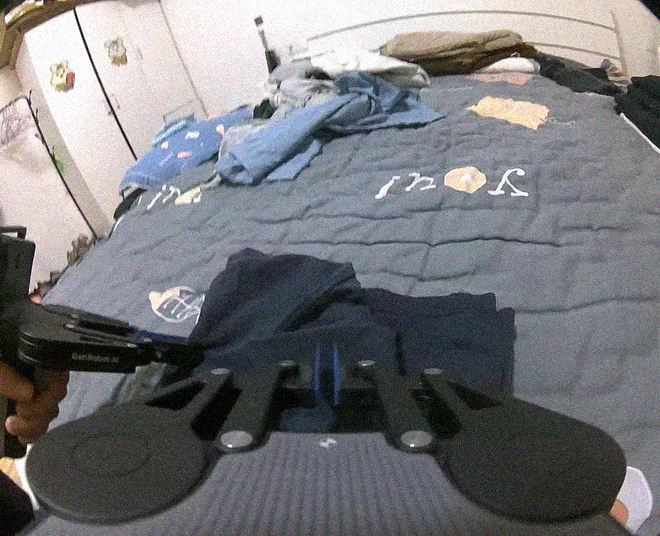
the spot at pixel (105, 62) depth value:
48.9 in
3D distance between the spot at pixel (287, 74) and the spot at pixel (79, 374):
39.1 in
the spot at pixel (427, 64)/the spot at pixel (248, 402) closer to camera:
The spot at pixel (248, 402)
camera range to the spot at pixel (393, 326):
7.2 in
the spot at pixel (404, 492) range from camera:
1.7 in
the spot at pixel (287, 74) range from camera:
33.6 in
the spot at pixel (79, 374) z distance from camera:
11.2 in
